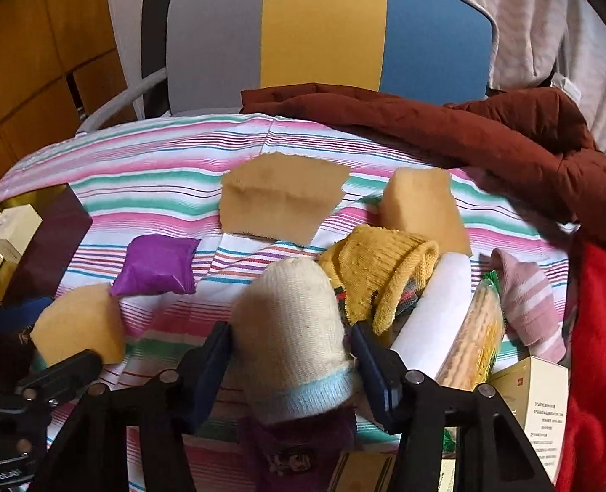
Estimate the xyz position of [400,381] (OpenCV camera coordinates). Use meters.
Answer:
(0.032, 0.043, 0.071)

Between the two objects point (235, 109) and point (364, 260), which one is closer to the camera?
point (364, 260)

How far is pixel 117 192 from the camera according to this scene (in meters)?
0.229

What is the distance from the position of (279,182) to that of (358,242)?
65 mm

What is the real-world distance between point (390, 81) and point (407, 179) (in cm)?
69.8

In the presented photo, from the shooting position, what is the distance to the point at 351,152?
27.5 cm

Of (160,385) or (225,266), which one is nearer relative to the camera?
(160,385)

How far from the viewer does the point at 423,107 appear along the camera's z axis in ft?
0.780

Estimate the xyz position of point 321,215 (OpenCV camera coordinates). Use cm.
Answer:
(1.1, -1.8, 15.9)

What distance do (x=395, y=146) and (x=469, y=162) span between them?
0.303 ft

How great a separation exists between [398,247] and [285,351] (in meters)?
0.072

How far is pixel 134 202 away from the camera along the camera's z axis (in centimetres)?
21.8

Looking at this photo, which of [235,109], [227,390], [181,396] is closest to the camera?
[181,396]

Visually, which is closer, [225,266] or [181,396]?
[181,396]

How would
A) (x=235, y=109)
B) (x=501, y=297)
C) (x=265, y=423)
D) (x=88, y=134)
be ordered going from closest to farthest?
(x=265, y=423)
(x=501, y=297)
(x=88, y=134)
(x=235, y=109)

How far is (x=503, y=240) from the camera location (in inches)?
8.44

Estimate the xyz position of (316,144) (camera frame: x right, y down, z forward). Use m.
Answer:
(0.016, -0.115, 0.278)

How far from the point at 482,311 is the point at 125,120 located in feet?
5.308

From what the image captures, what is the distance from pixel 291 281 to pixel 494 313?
0.134 metres

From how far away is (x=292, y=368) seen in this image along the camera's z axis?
3.63 inches

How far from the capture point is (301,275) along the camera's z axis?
0.382 ft

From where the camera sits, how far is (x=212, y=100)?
0.779 m

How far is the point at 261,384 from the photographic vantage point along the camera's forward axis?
0.096m
